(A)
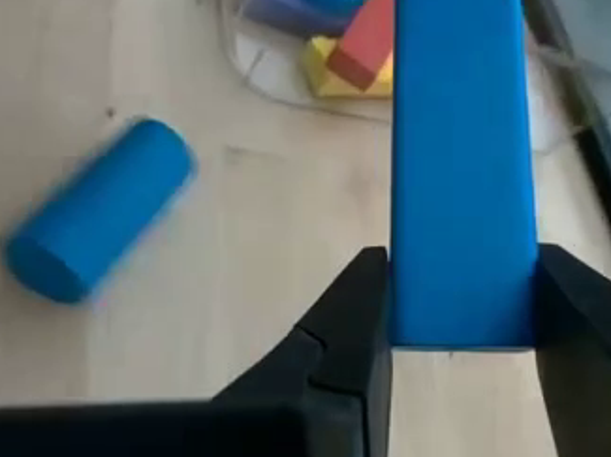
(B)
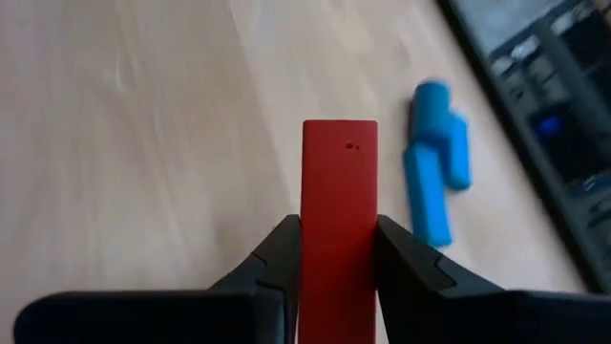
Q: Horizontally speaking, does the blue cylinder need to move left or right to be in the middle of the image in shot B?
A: Left
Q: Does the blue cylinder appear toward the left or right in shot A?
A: Left
